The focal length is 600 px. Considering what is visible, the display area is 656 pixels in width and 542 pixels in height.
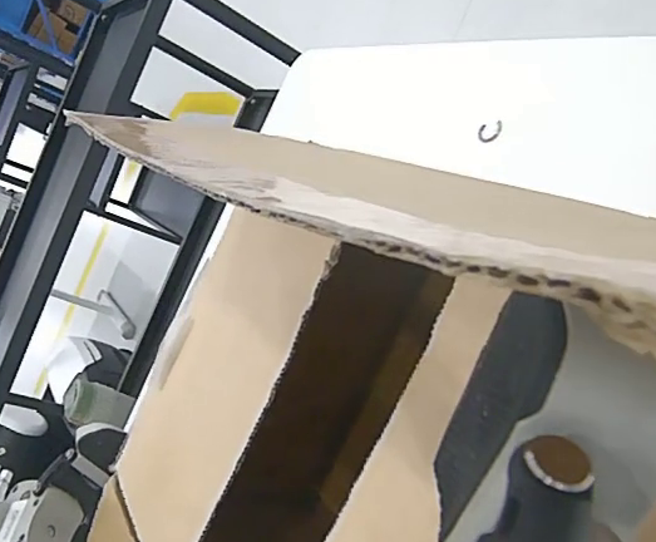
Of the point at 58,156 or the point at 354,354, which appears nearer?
the point at 354,354

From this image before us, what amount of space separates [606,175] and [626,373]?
31.6 centimetres

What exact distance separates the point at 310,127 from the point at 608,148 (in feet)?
1.108

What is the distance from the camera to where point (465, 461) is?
0.301 feet

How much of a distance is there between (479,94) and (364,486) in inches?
13.62

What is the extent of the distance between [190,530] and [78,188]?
564 mm

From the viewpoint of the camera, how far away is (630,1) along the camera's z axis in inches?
44.75

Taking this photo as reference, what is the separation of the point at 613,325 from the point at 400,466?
11.5cm

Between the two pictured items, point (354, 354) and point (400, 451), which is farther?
point (354, 354)

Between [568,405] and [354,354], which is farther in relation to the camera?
[354,354]

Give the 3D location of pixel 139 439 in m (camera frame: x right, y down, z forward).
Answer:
(-0.115, 0.104, 0.367)

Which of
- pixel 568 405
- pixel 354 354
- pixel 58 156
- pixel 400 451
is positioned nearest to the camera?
pixel 568 405

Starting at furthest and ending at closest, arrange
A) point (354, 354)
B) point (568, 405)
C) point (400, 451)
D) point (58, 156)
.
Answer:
point (58, 156), point (354, 354), point (400, 451), point (568, 405)

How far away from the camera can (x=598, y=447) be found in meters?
0.085

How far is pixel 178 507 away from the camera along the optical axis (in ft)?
0.961

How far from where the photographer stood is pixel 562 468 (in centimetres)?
8.0

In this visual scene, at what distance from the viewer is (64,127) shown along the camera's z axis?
960 millimetres

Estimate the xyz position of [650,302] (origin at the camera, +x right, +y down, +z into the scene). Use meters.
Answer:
(0.038, 0.004, 0.077)

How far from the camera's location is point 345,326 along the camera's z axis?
0.894 ft

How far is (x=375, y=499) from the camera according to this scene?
0.644 ft

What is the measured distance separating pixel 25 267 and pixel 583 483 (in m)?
0.894

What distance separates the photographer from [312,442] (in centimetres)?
30.7

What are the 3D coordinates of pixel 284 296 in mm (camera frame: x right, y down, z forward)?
(-20, 12, 273)
